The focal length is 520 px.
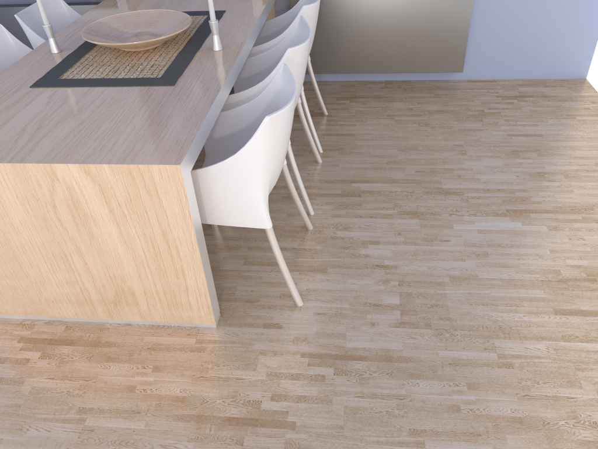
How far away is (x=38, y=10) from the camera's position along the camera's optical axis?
2.90 m

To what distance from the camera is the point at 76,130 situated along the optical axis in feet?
5.70

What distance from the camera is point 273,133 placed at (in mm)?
1650

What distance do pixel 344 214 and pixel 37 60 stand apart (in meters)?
1.55

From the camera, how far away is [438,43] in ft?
11.3

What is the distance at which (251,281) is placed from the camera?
215 cm

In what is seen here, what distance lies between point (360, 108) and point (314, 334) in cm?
190

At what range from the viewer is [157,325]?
1988mm

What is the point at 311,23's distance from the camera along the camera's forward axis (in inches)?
104

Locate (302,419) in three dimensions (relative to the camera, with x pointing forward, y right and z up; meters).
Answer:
(1.64, 0.01, -0.62)

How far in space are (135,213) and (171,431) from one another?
2.29 feet

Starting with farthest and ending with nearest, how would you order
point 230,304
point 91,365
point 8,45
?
1. point 8,45
2. point 230,304
3. point 91,365

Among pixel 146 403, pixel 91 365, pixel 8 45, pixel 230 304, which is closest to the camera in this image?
pixel 146 403

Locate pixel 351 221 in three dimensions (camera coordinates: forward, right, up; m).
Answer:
(2.44, 0.25, 0.02)

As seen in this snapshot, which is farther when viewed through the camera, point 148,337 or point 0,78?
point 0,78

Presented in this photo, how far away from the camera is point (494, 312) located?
76.8 inches

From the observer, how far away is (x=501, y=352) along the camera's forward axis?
1807mm

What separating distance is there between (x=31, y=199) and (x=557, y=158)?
8.27 ft

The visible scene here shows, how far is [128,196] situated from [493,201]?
172 centimetres

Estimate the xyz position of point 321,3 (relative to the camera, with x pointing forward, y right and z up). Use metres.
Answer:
(3.36, 0.15, 1.43)

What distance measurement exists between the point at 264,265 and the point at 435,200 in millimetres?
921

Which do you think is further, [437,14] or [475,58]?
[475,58]

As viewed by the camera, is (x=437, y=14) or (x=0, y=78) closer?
(x=0, y=78)
